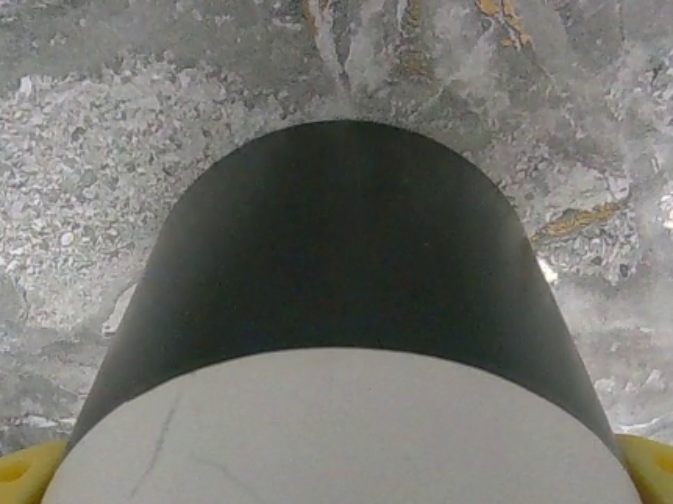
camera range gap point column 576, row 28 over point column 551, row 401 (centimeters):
4.4
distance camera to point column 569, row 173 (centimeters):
12.5
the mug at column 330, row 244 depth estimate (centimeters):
8.3
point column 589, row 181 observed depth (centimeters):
12.6
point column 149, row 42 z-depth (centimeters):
11.6
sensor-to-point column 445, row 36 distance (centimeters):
11.5
